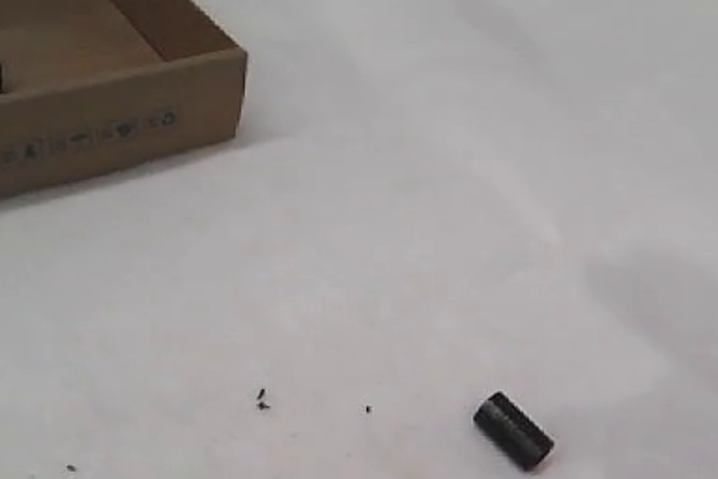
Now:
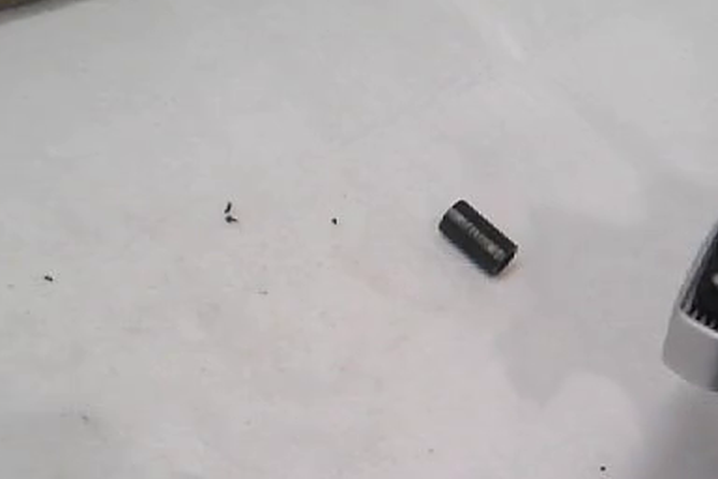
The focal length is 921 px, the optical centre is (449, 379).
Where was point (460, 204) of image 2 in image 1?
[497, 396]
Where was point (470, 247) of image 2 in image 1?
[506, 442]
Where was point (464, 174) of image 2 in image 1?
[500, 366]
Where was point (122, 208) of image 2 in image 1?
[153, 392]
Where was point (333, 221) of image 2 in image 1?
[366, 410]
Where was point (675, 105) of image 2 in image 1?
[709, 298]
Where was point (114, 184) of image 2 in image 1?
[148, 366]
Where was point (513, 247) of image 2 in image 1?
[549, 443]
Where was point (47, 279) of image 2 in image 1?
[69, 467]
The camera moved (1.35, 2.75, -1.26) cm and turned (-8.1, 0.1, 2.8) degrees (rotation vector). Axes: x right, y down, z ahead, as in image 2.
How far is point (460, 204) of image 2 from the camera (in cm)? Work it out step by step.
Match in image 1: (497, 396)
Lens distortion: small
With the camera's turn undone = (497, 396) rotated by (8.1, -0.1, -2.8) degrees = (493, 263)
Disparity in y = 263 − 204 = 59 px
Pixels from centre = 263 − 379 = -116 px
Depth = (focal length × move down − pixels from centre × move ahead) / disparity = (921 × 2.75 − (-116) × (-1.26)) / 59 = (2532.75 − 146.16) / 59 = 2386.59 / 59 = 40.5 cm
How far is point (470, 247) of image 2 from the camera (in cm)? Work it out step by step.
Match in image 1: (506, 442)
Lens distortion: small
With the camera's turn undone = (506, 442) rotated by (8.1, -0.1, -2.8) degrees = (504, 309)
Disparity in y = 309 − 247 = 62 px
Pixels from centre = 309 − 379 = -70 px
Depth = (focal length × move down − pixels from centre × move ahead) / disparity = (921 × 2.75 − (-70) × (-1.26)) / 62 = (2532.75 − 88.2) / 62 = 2444.55 / 62 = 39.4 cm
